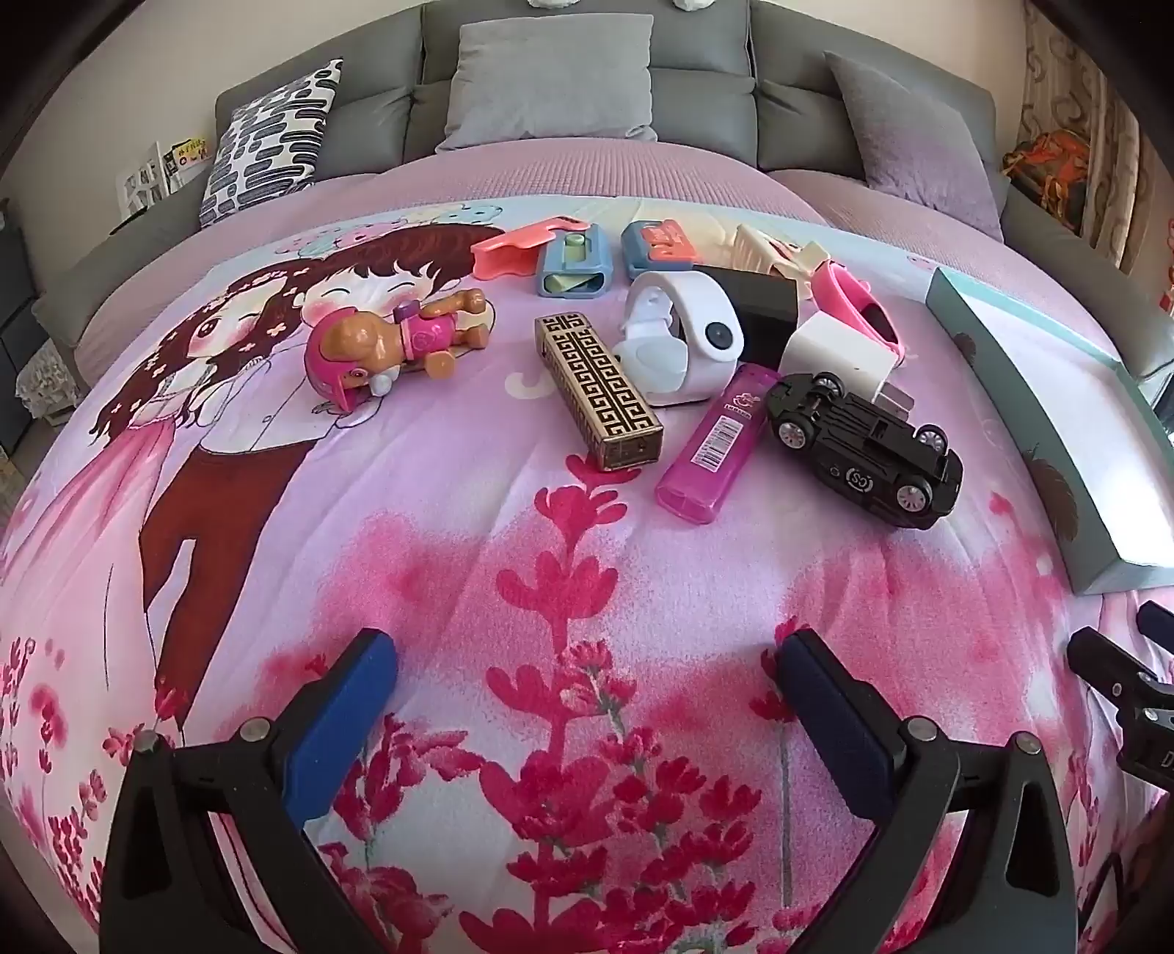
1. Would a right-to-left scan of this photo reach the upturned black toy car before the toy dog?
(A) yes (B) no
A
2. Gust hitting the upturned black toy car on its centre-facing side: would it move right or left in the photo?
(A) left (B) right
B
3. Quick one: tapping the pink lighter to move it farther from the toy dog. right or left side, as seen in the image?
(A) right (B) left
B
